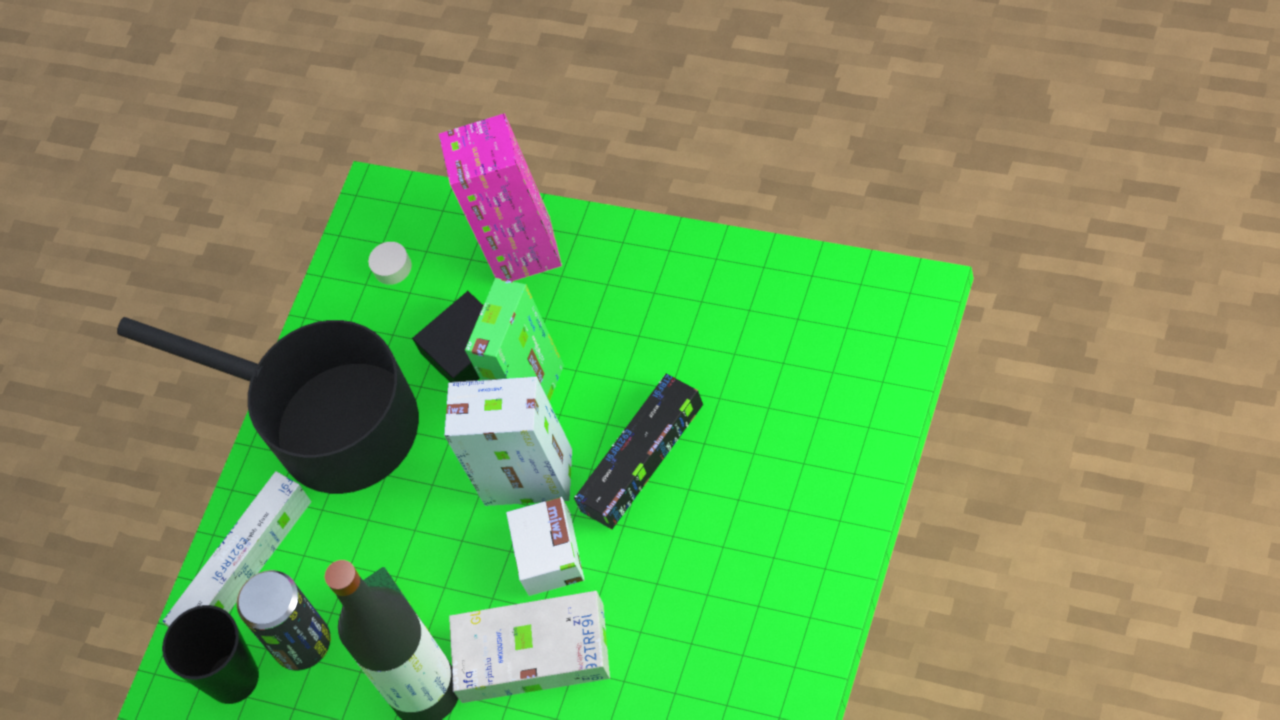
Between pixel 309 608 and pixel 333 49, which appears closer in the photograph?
pixel 309 608

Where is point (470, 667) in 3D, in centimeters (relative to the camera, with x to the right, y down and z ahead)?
(-17.5, 31.8, 266.5)

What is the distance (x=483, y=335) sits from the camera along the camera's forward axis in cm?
268.7

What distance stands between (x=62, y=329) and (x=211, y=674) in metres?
1.635

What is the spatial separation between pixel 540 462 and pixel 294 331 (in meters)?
0.341

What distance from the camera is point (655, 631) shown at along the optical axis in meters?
2.681

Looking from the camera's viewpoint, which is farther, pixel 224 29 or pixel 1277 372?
pixel 224 29

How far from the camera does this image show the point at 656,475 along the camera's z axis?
109.06 inches

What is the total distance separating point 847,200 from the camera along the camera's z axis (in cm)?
397.9

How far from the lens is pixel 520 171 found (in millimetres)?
2755

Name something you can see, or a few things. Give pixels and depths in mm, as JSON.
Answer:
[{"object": "bottle", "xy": [392, 646], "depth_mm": 2520}]

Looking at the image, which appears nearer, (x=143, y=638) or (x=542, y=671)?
(x=542, y=671)

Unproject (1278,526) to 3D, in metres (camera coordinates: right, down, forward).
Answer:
(0.887, 0.231, 3.578)

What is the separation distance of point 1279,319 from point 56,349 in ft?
6.271

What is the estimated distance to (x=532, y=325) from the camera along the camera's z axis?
9.017ft

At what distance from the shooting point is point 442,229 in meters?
2.983

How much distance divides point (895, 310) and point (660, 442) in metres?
0.300

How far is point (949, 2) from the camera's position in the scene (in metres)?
4.122
